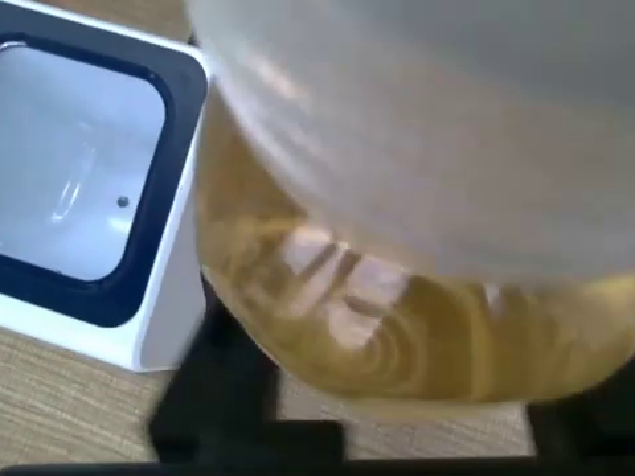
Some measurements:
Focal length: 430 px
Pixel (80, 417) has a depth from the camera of 18.4 cm.
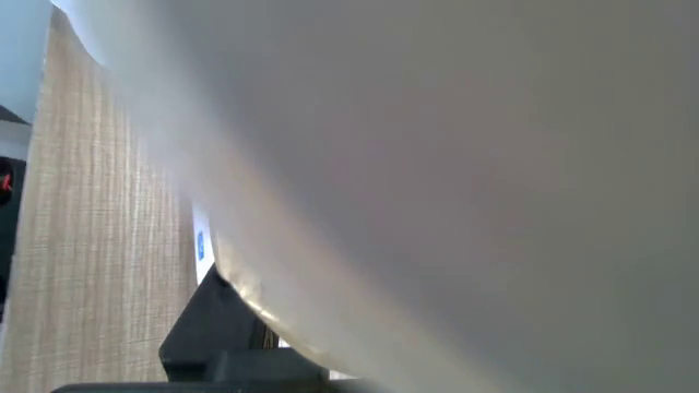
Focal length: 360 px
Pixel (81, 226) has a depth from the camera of 21.2 cm.
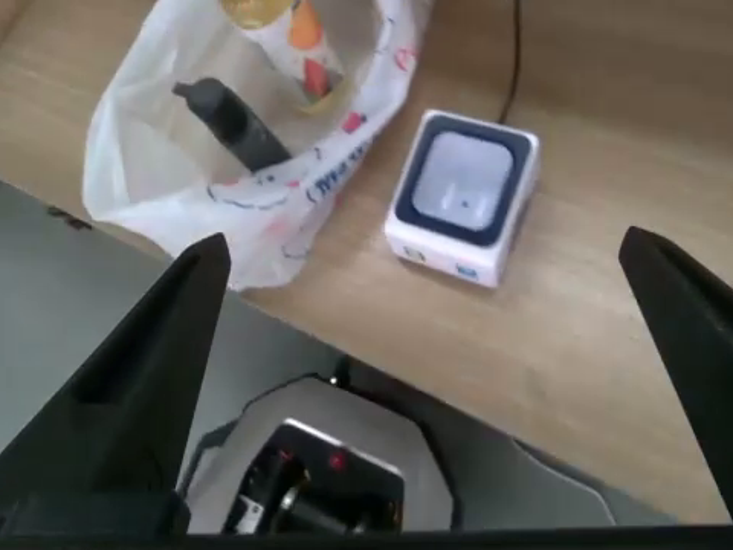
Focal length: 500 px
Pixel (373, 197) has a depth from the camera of 45.6 cm.
